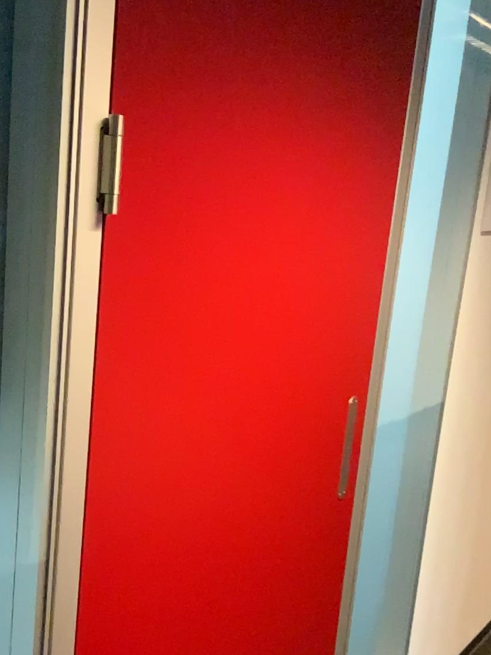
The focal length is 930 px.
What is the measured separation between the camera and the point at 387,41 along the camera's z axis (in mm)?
1847

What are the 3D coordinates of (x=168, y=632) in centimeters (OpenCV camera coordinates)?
(-13, 51, 152)

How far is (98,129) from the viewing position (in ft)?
3.85

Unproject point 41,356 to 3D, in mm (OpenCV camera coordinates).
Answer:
(-261, 37, 1183)

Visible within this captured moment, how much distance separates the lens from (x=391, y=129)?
1930 millimetres

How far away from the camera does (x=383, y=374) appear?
7.34 feet

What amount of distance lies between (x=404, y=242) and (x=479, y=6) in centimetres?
63

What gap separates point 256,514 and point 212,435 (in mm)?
258

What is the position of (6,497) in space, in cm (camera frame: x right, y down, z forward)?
(-32, 23, 123)

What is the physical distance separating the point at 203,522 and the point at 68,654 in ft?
1.17

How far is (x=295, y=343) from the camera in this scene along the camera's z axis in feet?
5.68

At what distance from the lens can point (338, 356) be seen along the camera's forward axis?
1904mm

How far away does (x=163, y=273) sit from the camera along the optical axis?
4.41 ft

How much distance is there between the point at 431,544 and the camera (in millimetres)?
2637

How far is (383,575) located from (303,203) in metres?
1.31

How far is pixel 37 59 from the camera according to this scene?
3.75 feet
